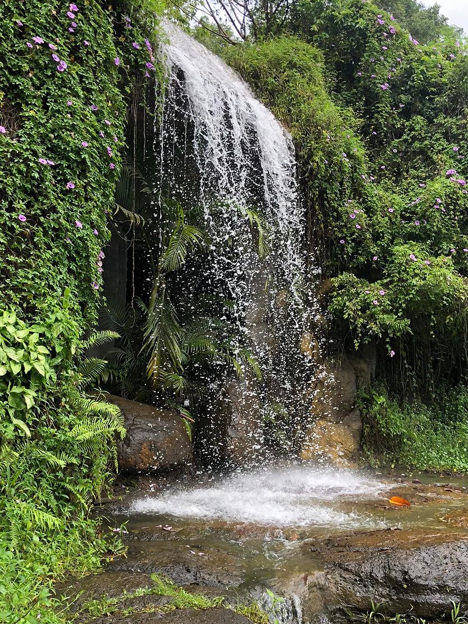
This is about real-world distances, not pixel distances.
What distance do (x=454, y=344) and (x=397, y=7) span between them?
456 inches

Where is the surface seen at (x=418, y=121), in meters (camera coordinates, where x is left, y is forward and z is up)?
(-3.61, 10.78, 3.74)

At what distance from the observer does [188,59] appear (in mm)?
7619

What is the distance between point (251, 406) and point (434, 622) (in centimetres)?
427

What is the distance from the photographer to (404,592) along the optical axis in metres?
3.91

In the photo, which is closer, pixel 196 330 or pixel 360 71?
pixel 196 330

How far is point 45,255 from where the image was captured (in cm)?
454

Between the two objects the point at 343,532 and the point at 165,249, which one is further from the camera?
the point at 165,249

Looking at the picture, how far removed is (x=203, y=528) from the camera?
5007 millimetres

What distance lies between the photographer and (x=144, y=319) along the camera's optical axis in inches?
300

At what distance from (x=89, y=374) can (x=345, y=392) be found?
4.77 metres

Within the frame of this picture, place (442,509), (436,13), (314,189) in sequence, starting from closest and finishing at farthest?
(442,509)
(314,189)
(436,13)

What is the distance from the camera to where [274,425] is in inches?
330

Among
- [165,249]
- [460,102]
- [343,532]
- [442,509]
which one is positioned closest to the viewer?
[343,532]

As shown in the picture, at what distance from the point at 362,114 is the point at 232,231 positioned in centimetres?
486

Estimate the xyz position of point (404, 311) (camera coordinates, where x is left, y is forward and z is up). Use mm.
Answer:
(-2884, 9248, 11)

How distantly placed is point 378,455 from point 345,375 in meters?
1.44

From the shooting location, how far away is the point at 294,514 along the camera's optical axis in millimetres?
5613

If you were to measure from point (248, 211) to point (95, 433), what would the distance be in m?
4.30

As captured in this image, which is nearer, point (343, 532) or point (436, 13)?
point (343, 532)

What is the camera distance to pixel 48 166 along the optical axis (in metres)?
4.62

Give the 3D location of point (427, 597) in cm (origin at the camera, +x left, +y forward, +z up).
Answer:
(-137, 387, -203)

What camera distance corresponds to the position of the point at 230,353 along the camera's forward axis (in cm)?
774
